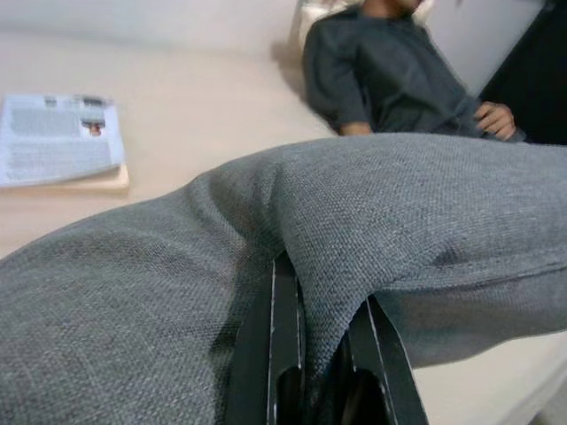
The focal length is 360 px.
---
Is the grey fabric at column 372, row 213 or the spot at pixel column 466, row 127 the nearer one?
The grey fabric at column 372, row 213.
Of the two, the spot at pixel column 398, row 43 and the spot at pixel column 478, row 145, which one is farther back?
The spot at pixel column 398, row 43.
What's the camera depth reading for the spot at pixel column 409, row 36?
33.1 in.
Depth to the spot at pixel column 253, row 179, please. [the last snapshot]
5.1 in.
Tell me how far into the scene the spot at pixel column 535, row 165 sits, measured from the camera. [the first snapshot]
5.1 in.
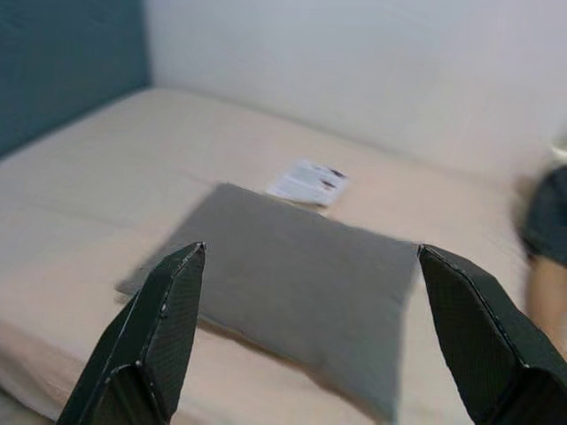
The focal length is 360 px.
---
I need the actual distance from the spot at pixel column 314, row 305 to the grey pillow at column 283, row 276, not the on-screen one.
2.3 in.
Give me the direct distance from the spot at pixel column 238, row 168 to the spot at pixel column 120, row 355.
32.0 in.
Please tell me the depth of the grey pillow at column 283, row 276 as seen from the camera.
19.6 in.
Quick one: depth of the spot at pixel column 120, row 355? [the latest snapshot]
2.7 in.
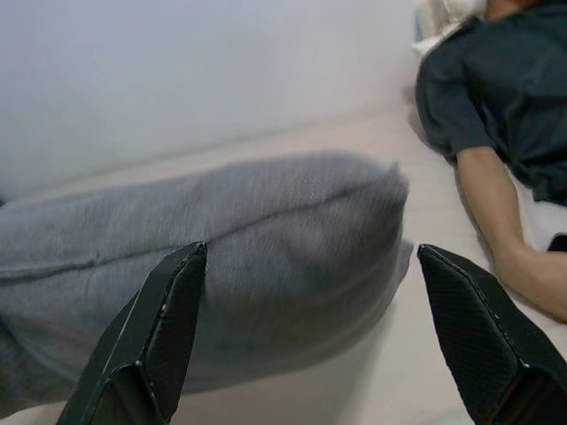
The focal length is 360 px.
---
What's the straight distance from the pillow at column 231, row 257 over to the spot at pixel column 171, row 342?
1.4 in.
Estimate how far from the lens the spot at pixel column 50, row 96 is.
34.5 in.
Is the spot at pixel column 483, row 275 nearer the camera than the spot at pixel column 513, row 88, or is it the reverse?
The spot at pixel column 483, row 275.
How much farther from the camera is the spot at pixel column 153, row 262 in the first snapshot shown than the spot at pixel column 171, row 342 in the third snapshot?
0.9 in.
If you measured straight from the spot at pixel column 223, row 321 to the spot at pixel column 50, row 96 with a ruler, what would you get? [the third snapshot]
38.8 in.
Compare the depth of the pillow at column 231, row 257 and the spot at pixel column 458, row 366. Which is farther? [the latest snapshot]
The pillow at column 231, row 257.
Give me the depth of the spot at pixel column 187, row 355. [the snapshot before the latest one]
3.6 in.
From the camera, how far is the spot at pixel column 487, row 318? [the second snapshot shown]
3.0 in.
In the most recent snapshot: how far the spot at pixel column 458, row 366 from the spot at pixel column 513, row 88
25.7 in.
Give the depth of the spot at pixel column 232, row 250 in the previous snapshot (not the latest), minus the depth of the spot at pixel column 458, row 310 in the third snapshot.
17.0 in.
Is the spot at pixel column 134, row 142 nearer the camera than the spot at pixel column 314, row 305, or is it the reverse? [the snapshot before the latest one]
The spot at pixel column 314, row 305.
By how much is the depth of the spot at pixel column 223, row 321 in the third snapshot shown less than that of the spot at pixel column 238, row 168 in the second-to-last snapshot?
29.7 in.
